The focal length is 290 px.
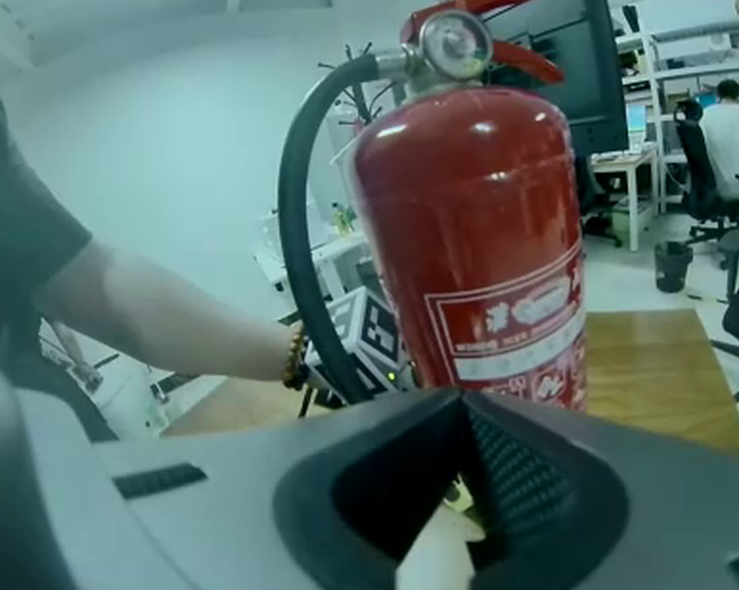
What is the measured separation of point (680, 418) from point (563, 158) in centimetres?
40.0

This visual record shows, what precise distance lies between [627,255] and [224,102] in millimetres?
3312

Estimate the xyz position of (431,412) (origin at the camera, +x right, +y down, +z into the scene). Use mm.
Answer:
(19, 40, 95)

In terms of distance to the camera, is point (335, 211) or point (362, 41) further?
point (362, 41)

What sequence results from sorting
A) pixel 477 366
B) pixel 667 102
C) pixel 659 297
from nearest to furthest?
pixel 477 366 < pixel 659 297 < pixel 667 102

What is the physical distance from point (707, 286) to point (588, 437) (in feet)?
6.795

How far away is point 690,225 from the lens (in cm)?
141.4

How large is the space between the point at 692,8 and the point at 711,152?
2.240m

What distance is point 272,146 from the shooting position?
2188 millimetres

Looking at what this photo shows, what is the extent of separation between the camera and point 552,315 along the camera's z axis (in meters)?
0.119

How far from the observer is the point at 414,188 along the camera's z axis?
0.353ft

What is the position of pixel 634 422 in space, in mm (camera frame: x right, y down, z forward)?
(321, 188, 267)

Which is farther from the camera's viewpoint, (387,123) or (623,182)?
(623,182)

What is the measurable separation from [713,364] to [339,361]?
0.514 meters

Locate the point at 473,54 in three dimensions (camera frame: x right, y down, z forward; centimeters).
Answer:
(4.2, -11.3, 10.1)

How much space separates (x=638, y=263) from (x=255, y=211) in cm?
292.4

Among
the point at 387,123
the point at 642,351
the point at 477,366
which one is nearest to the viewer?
the point at 387,123

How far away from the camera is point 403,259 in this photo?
0.428ft

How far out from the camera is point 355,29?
6.542 feet

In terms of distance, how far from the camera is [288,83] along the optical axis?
6.793 feet

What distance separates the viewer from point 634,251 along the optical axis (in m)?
1.562

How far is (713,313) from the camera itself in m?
0.838

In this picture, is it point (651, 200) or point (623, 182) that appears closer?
point (651, 200)
